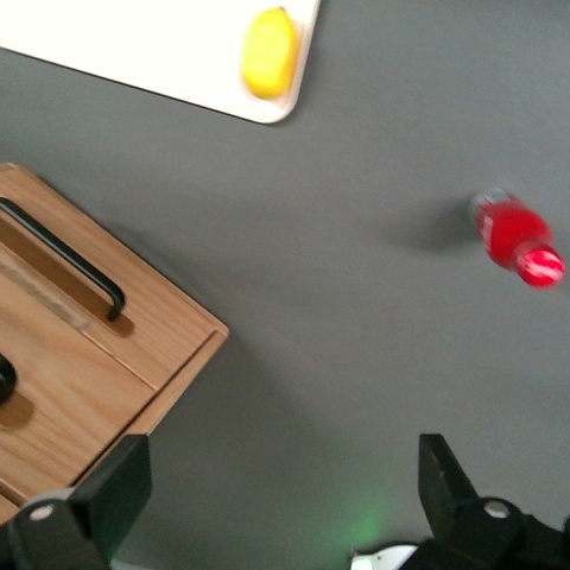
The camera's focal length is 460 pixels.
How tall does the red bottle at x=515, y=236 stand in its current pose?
188 millimeters.
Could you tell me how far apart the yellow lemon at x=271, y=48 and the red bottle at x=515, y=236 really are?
278 millimeters.
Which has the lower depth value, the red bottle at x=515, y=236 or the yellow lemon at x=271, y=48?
The red bottle.
